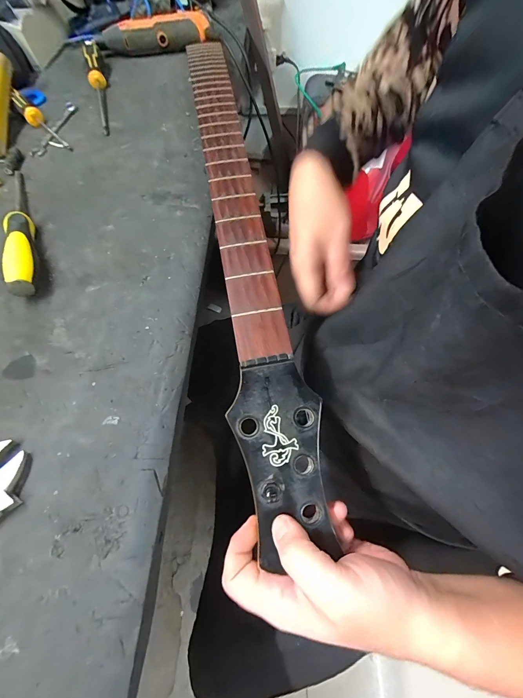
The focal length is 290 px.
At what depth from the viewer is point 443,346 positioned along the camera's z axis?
16.4 cm

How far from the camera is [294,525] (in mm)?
214

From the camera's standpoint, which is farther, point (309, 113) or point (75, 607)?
point (309, 113)

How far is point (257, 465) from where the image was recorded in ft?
0.787

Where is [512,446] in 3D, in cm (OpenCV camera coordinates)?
(16.0, 6.2, 18.7)

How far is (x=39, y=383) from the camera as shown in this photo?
0.292m

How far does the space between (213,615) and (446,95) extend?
67.0cm

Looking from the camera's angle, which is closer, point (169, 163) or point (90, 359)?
point (90, 359)

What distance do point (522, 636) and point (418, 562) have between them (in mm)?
142

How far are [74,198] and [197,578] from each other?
0.941m

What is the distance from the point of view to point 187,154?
1.459 ft

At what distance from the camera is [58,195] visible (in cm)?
41.9

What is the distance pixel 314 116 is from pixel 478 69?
0.717 metres

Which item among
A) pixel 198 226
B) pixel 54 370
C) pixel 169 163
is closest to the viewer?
pixel 54 370

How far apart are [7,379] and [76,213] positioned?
0.784 ft

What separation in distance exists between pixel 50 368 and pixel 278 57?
0.961 metres

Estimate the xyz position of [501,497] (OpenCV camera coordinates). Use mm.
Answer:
(168, 104, 205)

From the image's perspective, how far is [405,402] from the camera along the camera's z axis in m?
0.238

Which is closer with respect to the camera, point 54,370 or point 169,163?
point 54,370

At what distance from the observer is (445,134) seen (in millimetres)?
214

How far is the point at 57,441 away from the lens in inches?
10.50

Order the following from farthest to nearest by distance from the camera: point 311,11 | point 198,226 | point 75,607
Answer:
point 311,11, point 198,226, point 75,607

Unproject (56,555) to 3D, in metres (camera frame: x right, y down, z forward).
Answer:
(-0.160, 0.161, 0.228)
